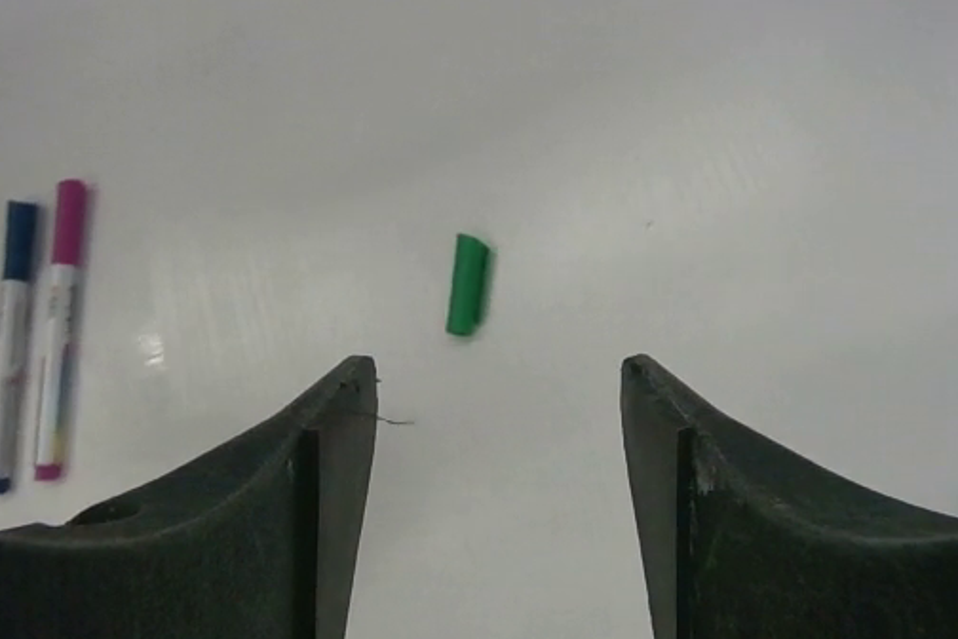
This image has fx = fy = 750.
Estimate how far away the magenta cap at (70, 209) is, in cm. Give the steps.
Actual size ≈ 4.1 cm
Edges: (66, 262), (73, 179)
Apparent size = √((73 - 66)² + (262 - 179)²) = 83 px
Distance from the camera = focal length · actual size / apparent size = 750 · 4.1 / 83 = 37.0 cm
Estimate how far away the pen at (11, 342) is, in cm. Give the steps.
Actual size ≈ 13.8 cm
Edges: (0, 492), (23, 202)
Apparent size = √((23 - 0)² + (492 - 202)²) = 291 px
Distance from the camera = focal length · actual size / apparent size = 750 · 13.8 / 291 = 35.6 cm
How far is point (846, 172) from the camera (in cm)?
29.3
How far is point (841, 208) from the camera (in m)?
0.291
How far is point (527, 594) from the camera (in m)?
0.289
